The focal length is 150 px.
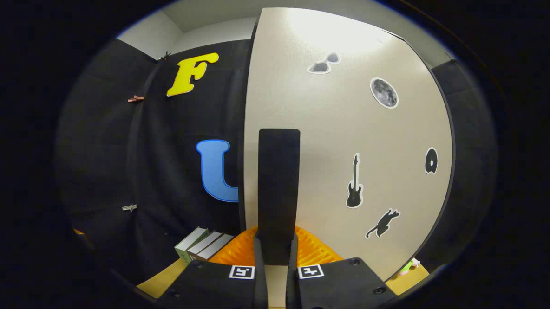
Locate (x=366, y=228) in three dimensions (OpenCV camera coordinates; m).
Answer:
(0.106, 0.095, 0.127)

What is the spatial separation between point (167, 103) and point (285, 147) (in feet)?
2.48

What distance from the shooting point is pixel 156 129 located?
546mm

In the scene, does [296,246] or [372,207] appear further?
[372,207]

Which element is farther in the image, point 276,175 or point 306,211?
point 306,211

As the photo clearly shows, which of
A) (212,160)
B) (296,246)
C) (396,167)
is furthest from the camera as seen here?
(212,160)

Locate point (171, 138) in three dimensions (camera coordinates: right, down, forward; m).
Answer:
(-0.465, -0.084, 0.548)

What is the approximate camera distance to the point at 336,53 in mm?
133

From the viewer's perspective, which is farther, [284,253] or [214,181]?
[214,181]

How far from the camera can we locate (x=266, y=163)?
0.339ft

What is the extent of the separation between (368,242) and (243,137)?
20.5 cm

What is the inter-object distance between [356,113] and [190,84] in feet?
2.37

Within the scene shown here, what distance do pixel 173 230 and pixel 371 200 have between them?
818mm

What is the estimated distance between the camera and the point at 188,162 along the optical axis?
545 millimetres

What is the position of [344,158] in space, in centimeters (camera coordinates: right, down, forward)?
(6.7, 0.4, 13.2)

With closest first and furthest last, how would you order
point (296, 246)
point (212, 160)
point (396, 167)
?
point (296, 246), point (396, 167), point (212, 160)

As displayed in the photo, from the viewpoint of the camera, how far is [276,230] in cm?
10.5

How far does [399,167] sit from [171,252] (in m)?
0.93

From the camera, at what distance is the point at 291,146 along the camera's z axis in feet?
0.33

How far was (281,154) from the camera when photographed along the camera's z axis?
0.335 feet

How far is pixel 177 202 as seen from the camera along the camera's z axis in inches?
21.02

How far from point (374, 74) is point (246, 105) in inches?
6.36

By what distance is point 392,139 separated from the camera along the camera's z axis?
0.409 ft
